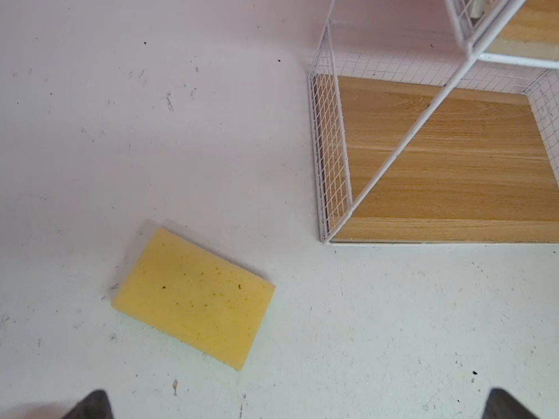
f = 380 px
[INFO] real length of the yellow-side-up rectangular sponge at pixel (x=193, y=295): 0.11 m.
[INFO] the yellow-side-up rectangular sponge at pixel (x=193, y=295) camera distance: 0.31 m.
